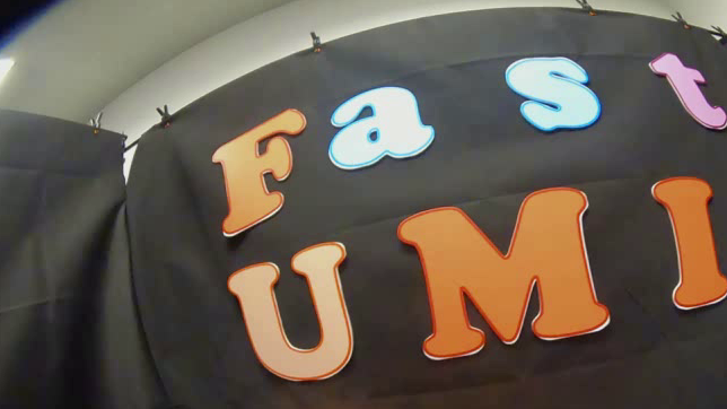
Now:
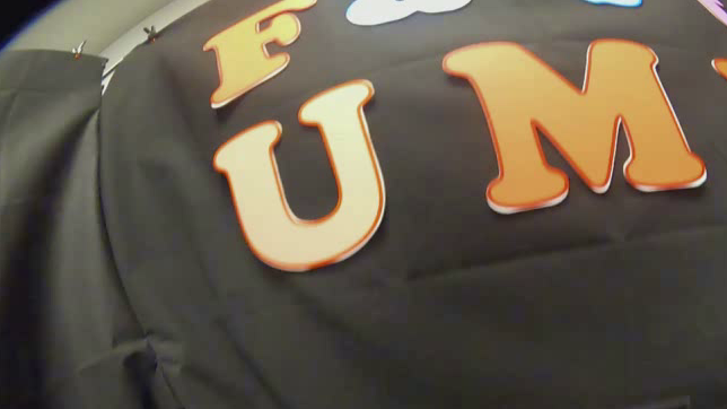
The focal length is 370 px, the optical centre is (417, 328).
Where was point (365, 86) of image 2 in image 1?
[339, 248]
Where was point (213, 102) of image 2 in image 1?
[225, 230]
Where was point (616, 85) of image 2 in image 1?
[539, 244]
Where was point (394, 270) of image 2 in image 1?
[358, 389]
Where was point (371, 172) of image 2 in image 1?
[343, 321]
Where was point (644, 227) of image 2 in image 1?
[546, 367]
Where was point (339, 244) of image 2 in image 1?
[321, 368]
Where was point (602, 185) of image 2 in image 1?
[512, 339]
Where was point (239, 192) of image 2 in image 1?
[248, 315]
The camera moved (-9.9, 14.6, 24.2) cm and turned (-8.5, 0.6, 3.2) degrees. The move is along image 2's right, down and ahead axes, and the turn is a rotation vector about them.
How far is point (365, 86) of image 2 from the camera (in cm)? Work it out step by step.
In image 1: (339, 248)
Lens distortion: too large to triangulate
Depth: about 47.2 cm
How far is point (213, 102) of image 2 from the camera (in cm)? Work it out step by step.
In image 1: (225, 230)
Lens distortion: too large to triangulate
Depth: about 52.5 cm
